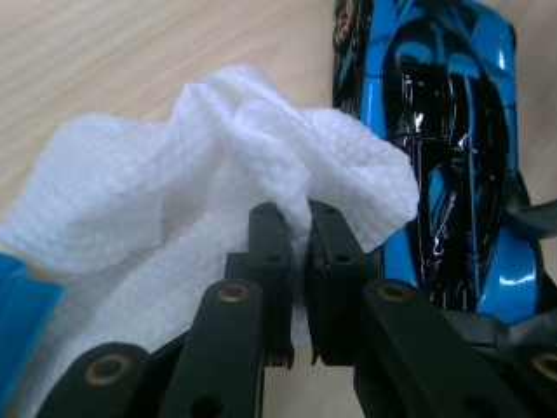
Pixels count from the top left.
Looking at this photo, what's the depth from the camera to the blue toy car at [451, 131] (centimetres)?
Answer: It's 12.0 centimetres away.
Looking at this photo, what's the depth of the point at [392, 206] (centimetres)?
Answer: It's 9.4 centimetres away.
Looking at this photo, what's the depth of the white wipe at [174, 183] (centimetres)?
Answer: It's 9.5 centimetres away.
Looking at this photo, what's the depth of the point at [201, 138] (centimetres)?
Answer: It's 9.5 centimetres away.
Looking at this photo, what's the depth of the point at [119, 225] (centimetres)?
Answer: It's 9.3 centimetres away.
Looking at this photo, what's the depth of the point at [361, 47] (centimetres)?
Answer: It's 13.6 centimetres away.
